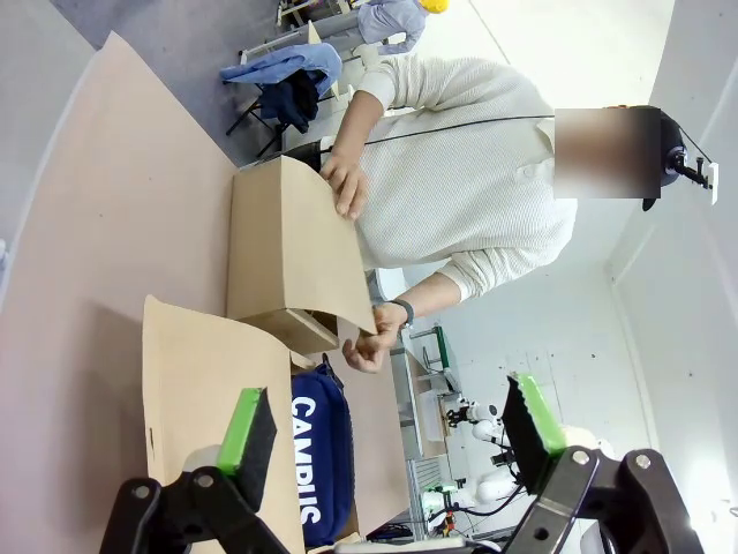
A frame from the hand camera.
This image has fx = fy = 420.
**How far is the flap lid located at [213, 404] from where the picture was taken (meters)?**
Roughly 0.321m from the viewpoint.

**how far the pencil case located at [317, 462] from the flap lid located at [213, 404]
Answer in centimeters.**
It comes to 18.4cm.

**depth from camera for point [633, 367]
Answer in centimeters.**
I'd estimate 350.7cm.

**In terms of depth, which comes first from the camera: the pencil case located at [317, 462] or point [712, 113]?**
I'd say the pencil case located at [317, 462].

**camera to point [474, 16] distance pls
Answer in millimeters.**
It's roughly 2417mm from the lens.

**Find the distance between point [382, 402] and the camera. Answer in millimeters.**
1078mm or so.

